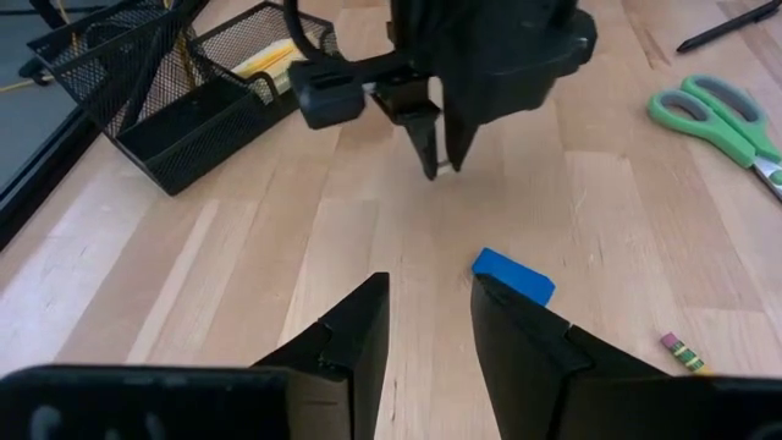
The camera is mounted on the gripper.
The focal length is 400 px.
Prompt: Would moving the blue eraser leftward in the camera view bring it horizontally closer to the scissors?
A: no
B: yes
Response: A: no

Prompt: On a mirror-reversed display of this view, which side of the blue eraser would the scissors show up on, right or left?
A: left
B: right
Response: A: left

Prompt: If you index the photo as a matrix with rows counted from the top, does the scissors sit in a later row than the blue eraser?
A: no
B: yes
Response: A: no

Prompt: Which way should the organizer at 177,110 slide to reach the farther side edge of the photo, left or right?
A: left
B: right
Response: B: right

